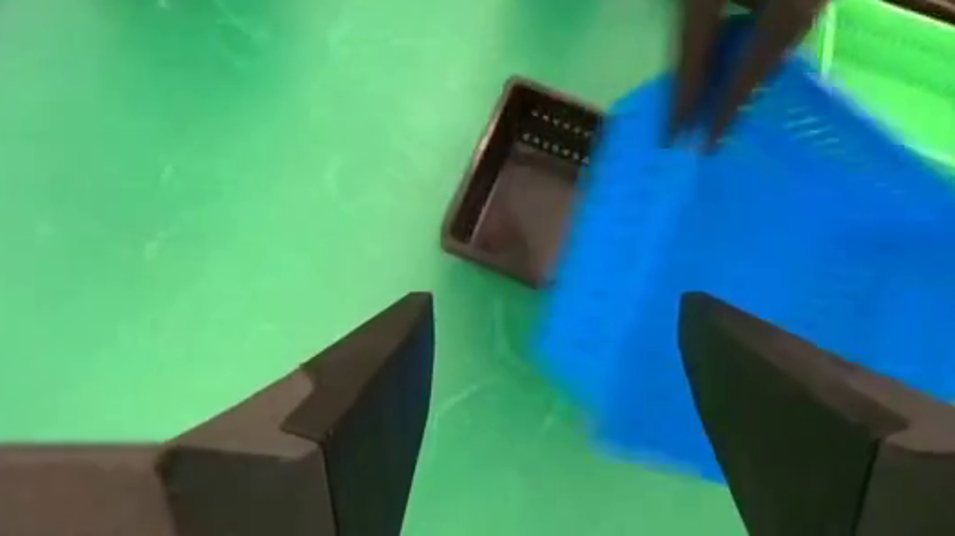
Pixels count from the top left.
**Quick one: lateral offset from the jaws to the black basket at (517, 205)? Give it in mm. Roughly is fine. Answer in JSON. Positive means right.**
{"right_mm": -2}

**how far do the fingers have to go forward to get to the black basket
Give it in mm. Roughly is fine. Answer in JSON.**
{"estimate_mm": 259}

